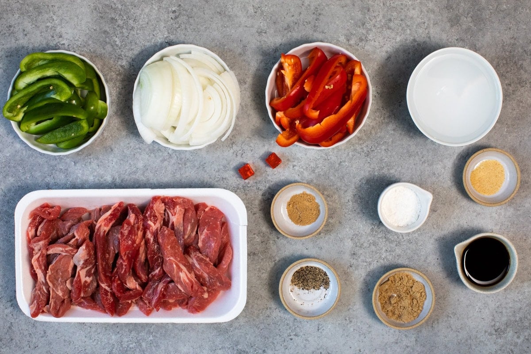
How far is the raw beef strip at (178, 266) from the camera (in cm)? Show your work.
Opposite edges: (160, 228), (197, 296)
True span ~ 43.3 cm
Span in pixels = sqrt((197 - 160)**2 + (296 - 228)**2) = 77 px
Focal length ~ 420 px
Distance = focal length * true span / span in pixels = 420 * 43.3 / 77 = 236.2 cm
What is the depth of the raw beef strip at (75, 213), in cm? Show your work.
Opposite edges: (60, 217), (88, 211)
True span ~ 16.7 cm
Span in pixels = sqrt((88 - 60)**2 + (217 - 211)**2) = 29 px
Distance = focal length * true span / span in pixels = 420 * 16.7 / 29 = 241.9 cm
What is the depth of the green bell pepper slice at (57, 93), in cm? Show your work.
Opposite edges: (2, 114), (68, 85)
True span ~ 38.2 cm
Span in pixels = sqrt((68 - 2)**2 + (114 - 85)**2) = 72 px
Distance = focal length * true span / span in pixels = 420 * 38.2 / 72 = 222.8 cm
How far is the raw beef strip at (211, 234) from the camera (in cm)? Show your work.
Opposite edges: (216, 207), (209, 260)
True span ~ 30.6 cm
Span in pixels = sqrt((216 - 209)**2 + (260 - 207)**2) = 53 px
Distance = focal length * true span / span in pixels = 420 * 30.6 / 53 = 242.5 cm
